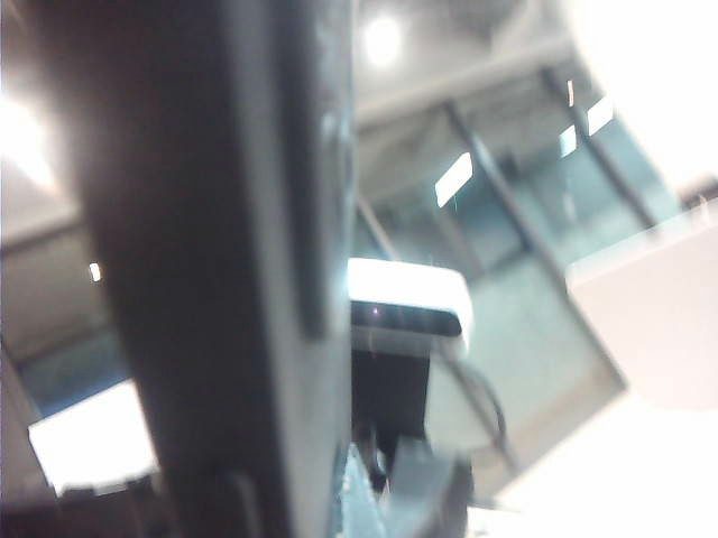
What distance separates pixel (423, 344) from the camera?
The depth is 0.209 m.
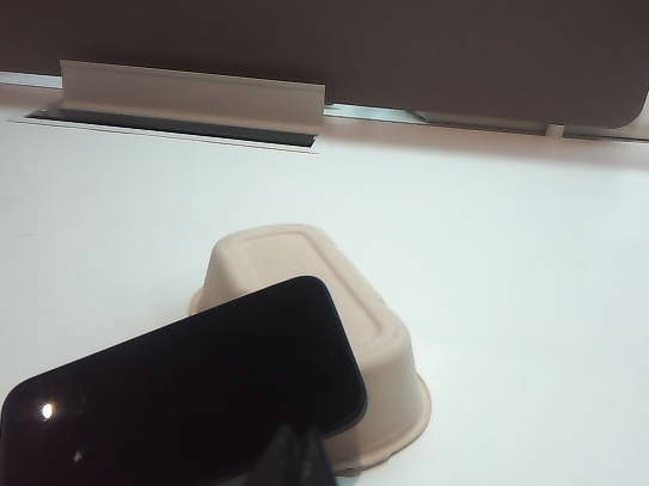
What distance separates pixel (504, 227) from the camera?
The depth is 0.503 m.
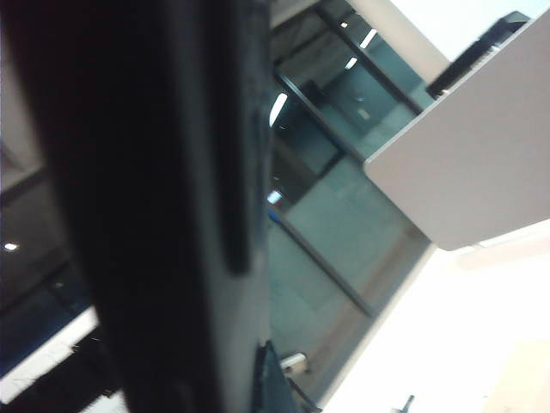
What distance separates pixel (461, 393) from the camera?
The depth is 0.611 m.
